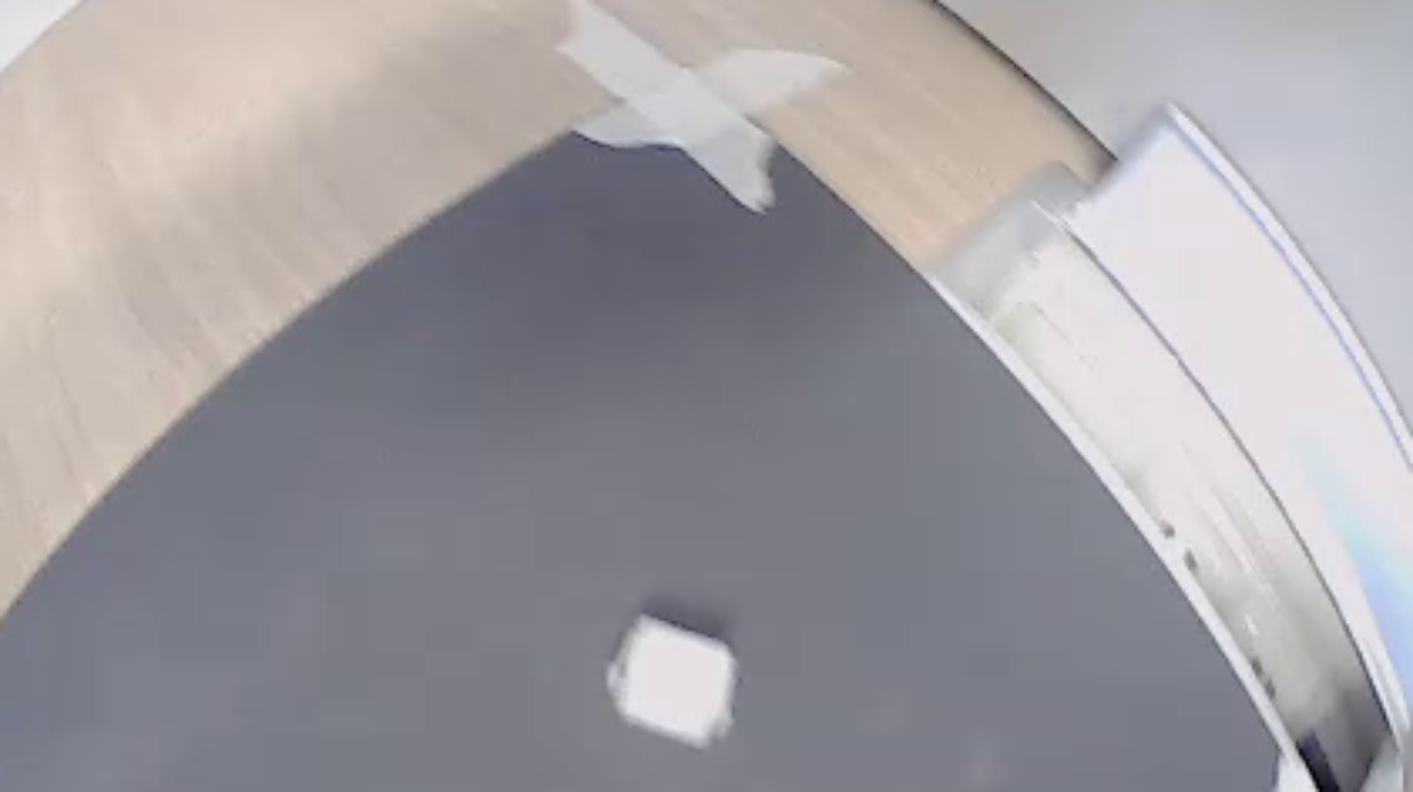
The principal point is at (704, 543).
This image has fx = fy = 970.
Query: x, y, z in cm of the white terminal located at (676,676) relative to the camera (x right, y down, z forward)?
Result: (-0.7, 3.4, 24.6)
